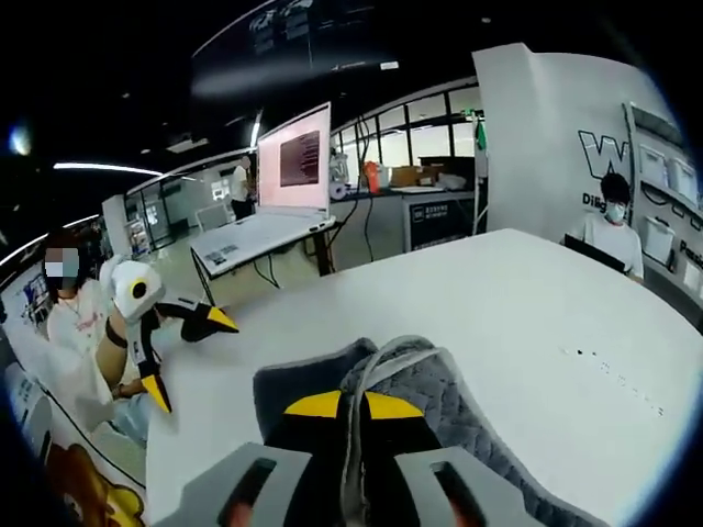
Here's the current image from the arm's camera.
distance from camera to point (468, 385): 229 mm.
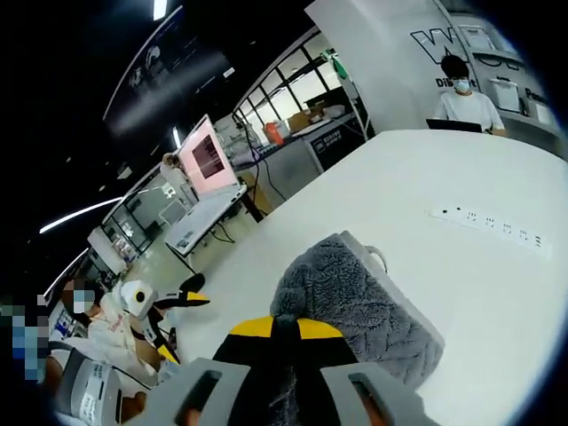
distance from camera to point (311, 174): 2084 mm.
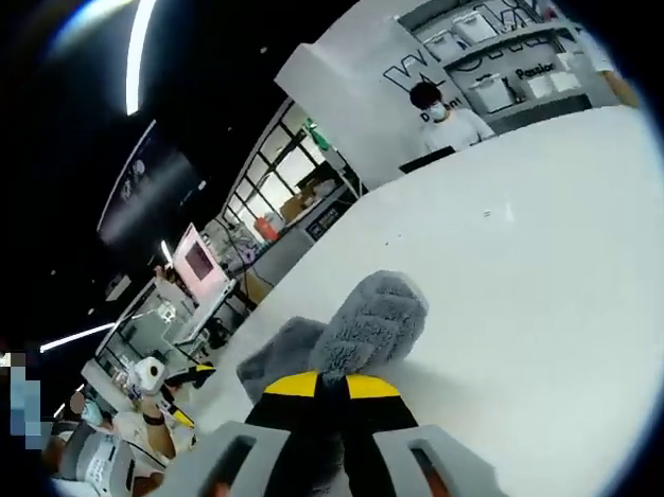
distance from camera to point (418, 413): 150 mm.
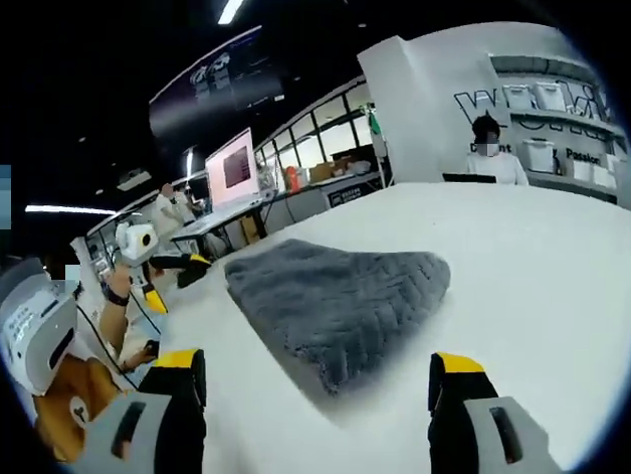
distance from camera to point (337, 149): 4069 mm.
